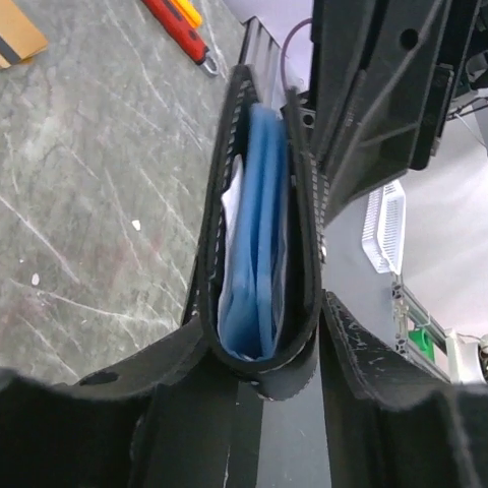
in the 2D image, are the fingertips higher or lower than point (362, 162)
The fingertips are lower in the 2D image.
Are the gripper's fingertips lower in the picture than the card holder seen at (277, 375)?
No.
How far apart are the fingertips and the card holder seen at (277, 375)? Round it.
About 0.05 metres straight-line.
